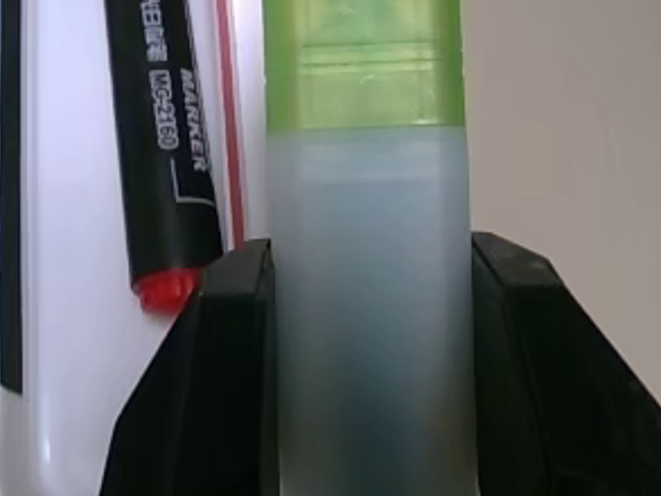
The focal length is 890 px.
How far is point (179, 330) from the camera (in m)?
0.097
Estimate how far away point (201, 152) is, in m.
0.175
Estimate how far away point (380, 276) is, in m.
0.108
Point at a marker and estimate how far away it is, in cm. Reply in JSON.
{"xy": [170, 197], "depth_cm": 16.8}
